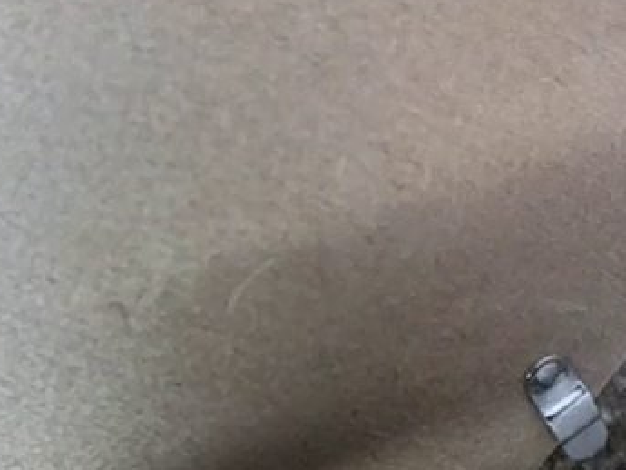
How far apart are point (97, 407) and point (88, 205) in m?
0.027

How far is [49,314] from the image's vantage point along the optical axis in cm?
6.9

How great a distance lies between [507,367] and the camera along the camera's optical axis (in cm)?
8.8

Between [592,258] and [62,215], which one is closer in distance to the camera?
[62,215]

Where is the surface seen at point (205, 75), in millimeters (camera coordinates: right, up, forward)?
(-11, 17, 64)

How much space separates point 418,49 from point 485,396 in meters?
0.051

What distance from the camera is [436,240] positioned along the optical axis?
78 mm

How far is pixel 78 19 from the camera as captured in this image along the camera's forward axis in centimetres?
5.9

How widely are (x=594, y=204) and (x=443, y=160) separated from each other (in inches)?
1.03

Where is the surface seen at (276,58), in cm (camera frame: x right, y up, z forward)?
(-0.4, 1.9, 6.5)

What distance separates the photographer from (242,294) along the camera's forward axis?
7.4cm

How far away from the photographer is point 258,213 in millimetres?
71

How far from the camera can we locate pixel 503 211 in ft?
0.258

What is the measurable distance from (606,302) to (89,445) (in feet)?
0.258

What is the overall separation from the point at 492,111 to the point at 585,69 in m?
0.015

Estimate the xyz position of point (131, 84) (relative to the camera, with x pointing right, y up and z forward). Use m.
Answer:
(-0.019, 0.016, 0.063)

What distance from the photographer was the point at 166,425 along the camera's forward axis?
0.078m

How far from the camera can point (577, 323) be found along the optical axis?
8.9 centimetres

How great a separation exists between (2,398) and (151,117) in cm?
4.1

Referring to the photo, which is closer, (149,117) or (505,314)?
(149,117)
